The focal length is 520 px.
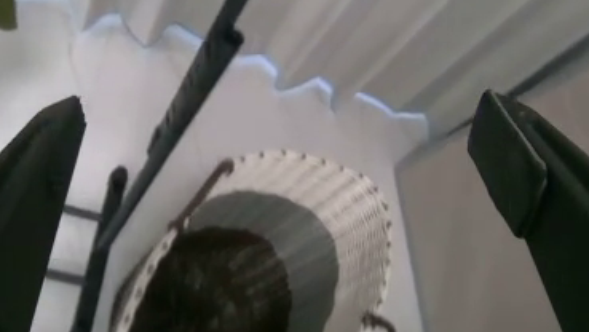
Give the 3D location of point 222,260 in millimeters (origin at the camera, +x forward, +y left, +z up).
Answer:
(1170, 163, -211)

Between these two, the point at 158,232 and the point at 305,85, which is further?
the point at 305,85

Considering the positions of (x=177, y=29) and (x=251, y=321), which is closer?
(x=251, y=321)

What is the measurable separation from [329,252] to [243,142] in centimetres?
48.5

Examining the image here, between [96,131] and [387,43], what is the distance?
78.7cm

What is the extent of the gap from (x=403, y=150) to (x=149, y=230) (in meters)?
0.88

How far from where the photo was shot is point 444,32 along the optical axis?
141.0 centimetres

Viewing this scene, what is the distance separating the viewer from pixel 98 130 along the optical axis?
1.21 meters

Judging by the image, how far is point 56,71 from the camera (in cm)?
121.7

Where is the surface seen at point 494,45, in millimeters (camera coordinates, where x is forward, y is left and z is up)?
(1475, -549, 336)

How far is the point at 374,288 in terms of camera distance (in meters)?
0.87

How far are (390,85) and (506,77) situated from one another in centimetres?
32.9

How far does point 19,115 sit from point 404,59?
1.03 m

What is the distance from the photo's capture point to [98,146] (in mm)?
1191

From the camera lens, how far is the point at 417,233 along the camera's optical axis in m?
1.54

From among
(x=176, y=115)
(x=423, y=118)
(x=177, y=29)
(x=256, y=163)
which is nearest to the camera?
(x=176, y=115)

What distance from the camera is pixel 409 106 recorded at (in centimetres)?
172.7

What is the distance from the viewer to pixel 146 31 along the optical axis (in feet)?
4.32

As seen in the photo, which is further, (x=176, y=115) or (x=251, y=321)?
(x=251, y=321)

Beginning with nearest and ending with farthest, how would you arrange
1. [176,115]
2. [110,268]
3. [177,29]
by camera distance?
[176,115] < [110,268] < [177,29]

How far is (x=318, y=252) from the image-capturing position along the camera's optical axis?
105.7 centimetres

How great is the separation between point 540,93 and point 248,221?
795 millimetres

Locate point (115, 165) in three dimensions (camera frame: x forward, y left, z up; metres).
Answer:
(1.193, 0.423, 0.001)
